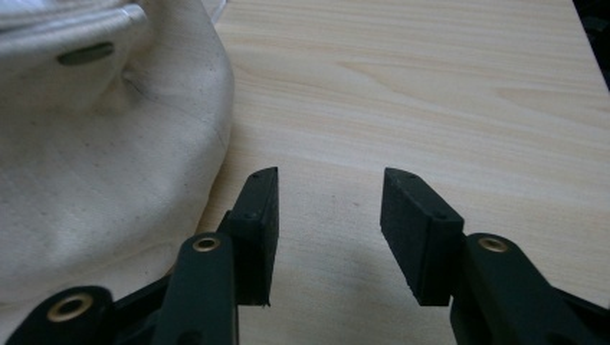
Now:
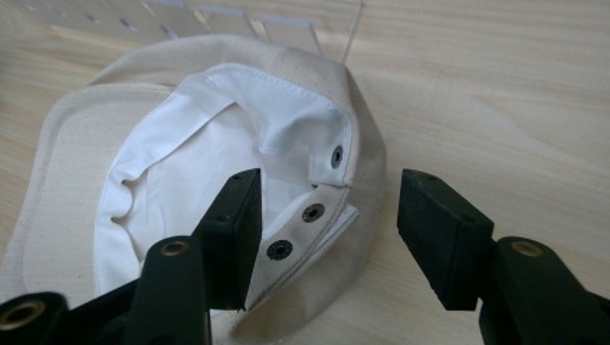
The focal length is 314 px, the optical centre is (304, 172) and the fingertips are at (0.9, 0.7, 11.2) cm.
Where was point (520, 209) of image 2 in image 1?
[395, 152]
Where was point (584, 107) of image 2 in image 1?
[432, 68]
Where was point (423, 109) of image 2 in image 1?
[286, 73]
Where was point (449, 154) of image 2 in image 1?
[315, 108]
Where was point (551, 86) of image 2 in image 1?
[401, 55]
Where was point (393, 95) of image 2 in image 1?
[254, 63]
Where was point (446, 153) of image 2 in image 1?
[312, 107]
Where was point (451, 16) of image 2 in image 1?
[309, 9]
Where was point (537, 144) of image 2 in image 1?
[399, 96]
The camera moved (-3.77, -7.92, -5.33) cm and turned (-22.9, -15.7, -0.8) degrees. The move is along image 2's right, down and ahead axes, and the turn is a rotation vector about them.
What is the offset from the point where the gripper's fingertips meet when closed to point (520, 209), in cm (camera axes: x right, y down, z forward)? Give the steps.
Match in image 1: (395, 152)
Lens distortion: small
With the camera's turn undone = (395, 152) rotated by (22.9, 15.7, 0.8) degrees = (521, 3)
Disparity in y = 3 - 209 = -206 px
Pixels from centre = 3 - 172 = -169 px
Depth = (focal length × move down - pixels from centre × move ahead) / disparity = (314 × (-7.92) - (-169) × (-5.33)) / (-206) = (-2486.88 - 900.77) / (-206) = -3387.65 / (-206) = 16.4 cm
Right of the camera ≈ 11.4 cm
Down from the camera ≈ 2.0 cm
Offset = (right, down, depth) - fingertips = (11.4, 2.0, 16.4) - (0.9, 0.7, 11.2) = (10.5, 1.3, 5.2) cm
Between the fingers? no
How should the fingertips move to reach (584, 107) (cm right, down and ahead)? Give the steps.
Match in image 1: (432, 68)
Lens distortion: small
With the camera's turn undone = (432, 68) rotated by (22.9, 15.7, 0.8) degrees = (615, -147)
Disparity in y = -147 - 107 = -254 px
Pixels from centre = -147 - 172 = -319 px
Depth = (focal length × move down - pixels from centre × move ahead) / disparity = (314 × (-7.92) - (-319) × (-5.33)) / (-254) = (-2486.88 - 1700.27) / (-254) = -4187.15 / (-254) = 16.5 cm
Right of the camera ≈ 14.9 cm
Down from the camera ≈ -3.5 cm
Offset = (right, down, depth) - fingertips = (14.9, -3.5, 16.5) - (0.9, 0.7, 11.2) = (14.0, -4.2, 5.3) cm
Between the fingers? no
